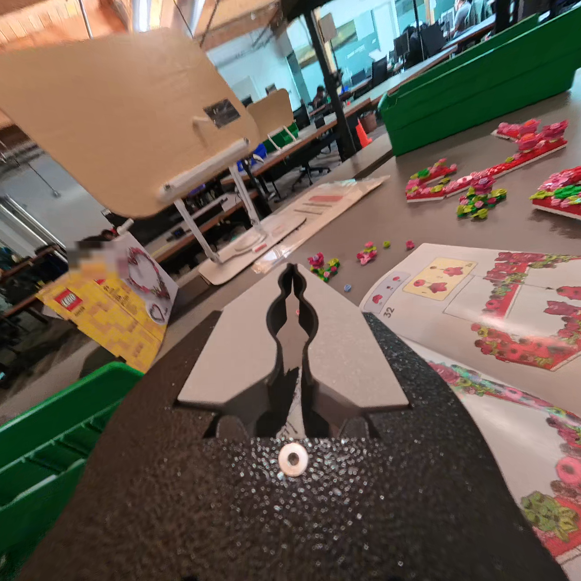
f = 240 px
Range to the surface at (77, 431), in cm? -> 16.2 cm or so.
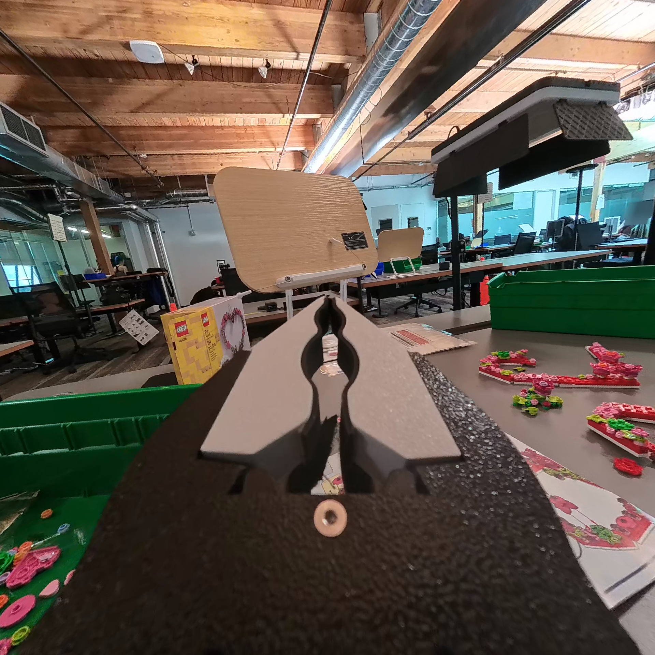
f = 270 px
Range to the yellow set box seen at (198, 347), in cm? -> 41.4 cm or so.
